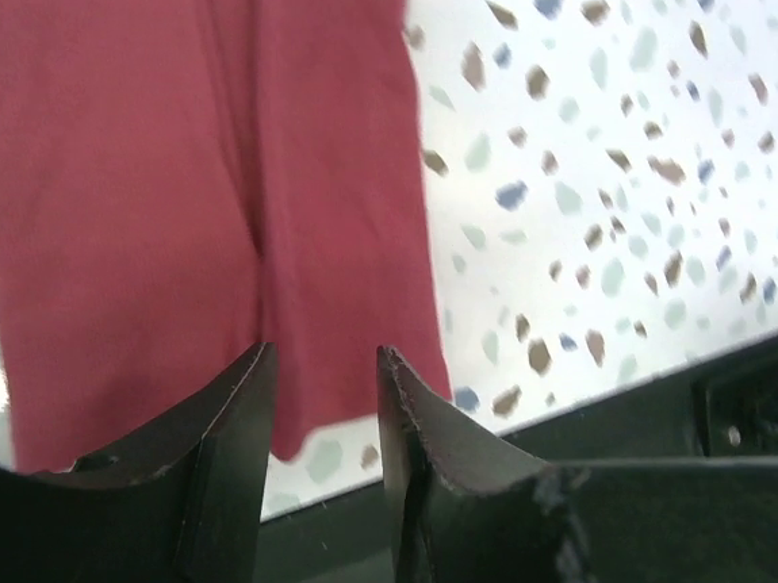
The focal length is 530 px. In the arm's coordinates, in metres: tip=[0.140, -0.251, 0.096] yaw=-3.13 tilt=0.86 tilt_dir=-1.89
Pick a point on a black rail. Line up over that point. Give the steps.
Black rail: at (670, 402)
Where the gripper would land: (266, 322)
Gap right in the picture: about 0.253 m
Gap up in the picture: about -0.063 m
Picture right, in the arm's axes = (cos(yaw), sin(yaw)) = (cos(-3.13), sin(-3.13)) = (-1.000, -0.012)
Picture up, in the arm's axes = (-sin(yaw), cos(yaw)) = (0.012, -1.000)
Move = gap right * picture right + gap up * picture up = 0.253 * (-1.000, -0.012) + (-0.063) * (0.012, -1.000) = (-0.254, 0.060) m
Goal = tip + move = (0.140, -0.251) + (-0.254, 0.060) = (-0.114, -0.191) m
Distance to move = sqrt((-0.254)^2 + 0.060^2) = 0.261 m
Lined up before the move (within 0.02 m)? 0.261 >= 0.02, so no
